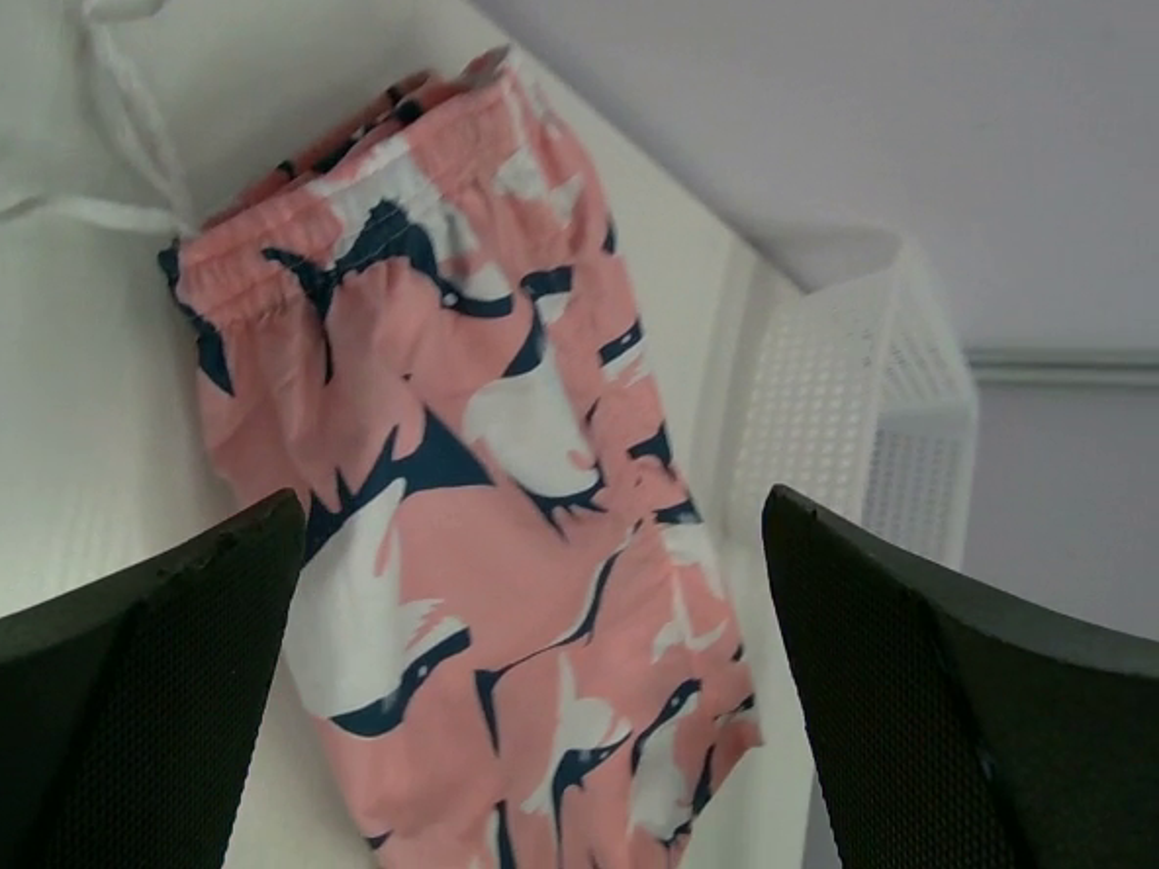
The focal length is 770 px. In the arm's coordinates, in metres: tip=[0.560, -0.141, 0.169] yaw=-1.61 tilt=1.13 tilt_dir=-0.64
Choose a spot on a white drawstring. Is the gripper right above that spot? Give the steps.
White drawstring: at (130, 118)
Going straight down, the gripper lands at: (168, 451)
Gap right in the image: about -0.010 m
Gap up in the image: about 0.101 m
Image right, in the arm's axes = (cos(yaw), sin(yaw)) = (cos(-1.61), sin(-1.61)) = (-0.039, -0.999)
Image up, in the arm's axes = (-sin(yaw), cos(yaw)) = (0.999, -0.039)
Move = gap right * image right + gap up * image up = -0.010 * (-0.039, -0.999) + 0.101 * (0.999, -0.039) = (0.101, 0.006) m
Goal = tip + move = (0.560, -0.141) + (0.101, 0.006) = (0.661, -0.135) m
Distance to move = sqrt(0.101^2 + 0.006^2) = 0.101 m
Lined up (within 0.02 m)? 0.101 >= 0.02, so no
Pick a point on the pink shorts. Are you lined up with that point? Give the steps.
Pink shorts: at (513, 639)
Going straight down, the gripper lands at: (168, 451)
Gap right in the image: about 0.121 m
Gap up in the image: about -0.083 m
Image right, in the arm's axes = (cos(yaw), sin(yaw)) = (cos(-1.61), sin(-1.61)) = (-0.039, -0.999)
Image up, in the arm's axes = (-sin(yaw), cos(yaw)) = (0.999, -0.039)
Move = gap right * image right + gap up * image up = 0.121 * (-0.039, -0.999) + (-0.083) * (0.999, -0.039) = (-0.088, -0.118) m
Goal = tip + move = (0.560, -0.141) + (-0.088, -0.118) = (0.472, -0.259) m
Distance to move = sqrt((-0.088)^2 + (-0.118)^2) = 0.147 m
Lined up (within 0.02 m)? 0.147 >= 0.02, so no
